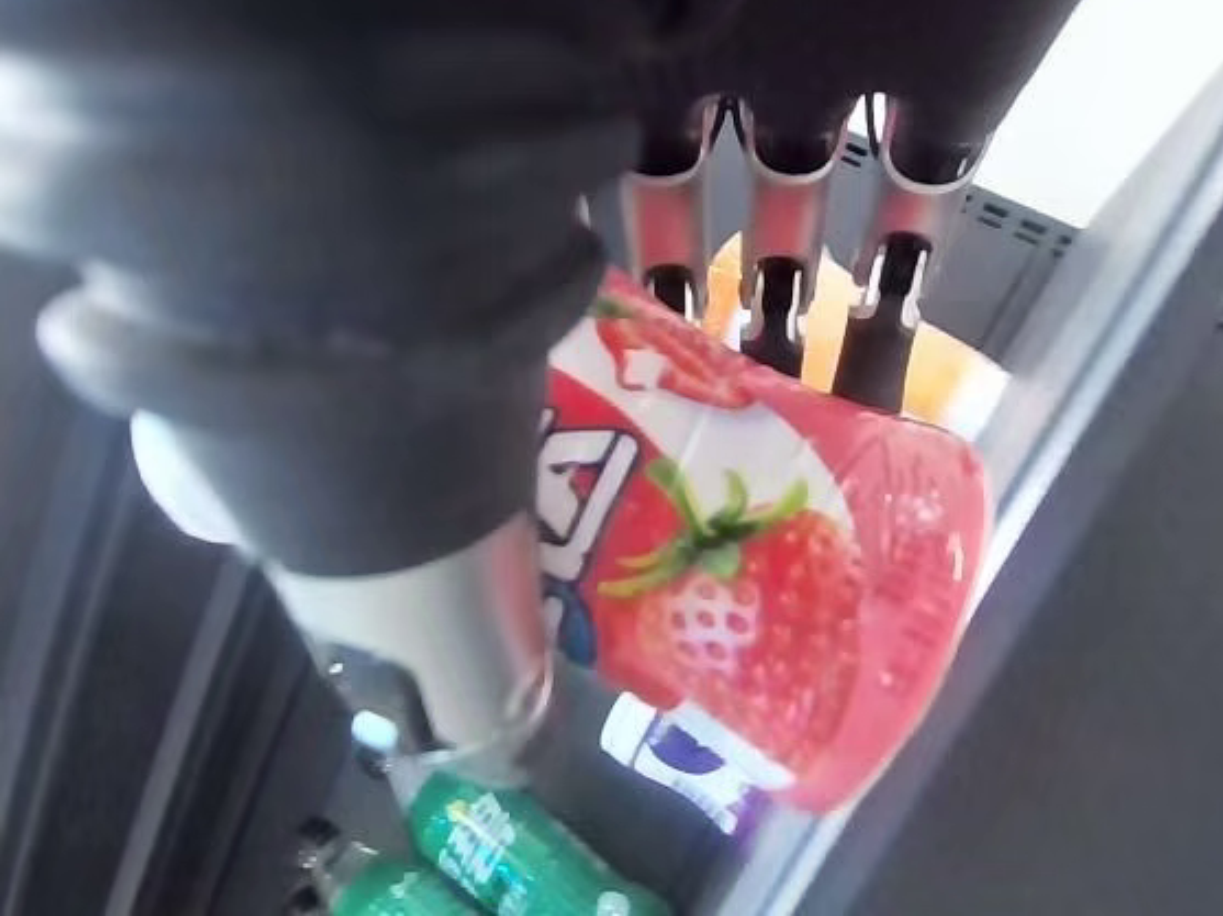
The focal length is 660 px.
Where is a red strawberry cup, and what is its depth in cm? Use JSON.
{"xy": [763, 541], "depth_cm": 8.4}
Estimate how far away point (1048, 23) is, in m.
0.067
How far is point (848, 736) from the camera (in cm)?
8.3
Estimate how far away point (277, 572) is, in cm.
6.1
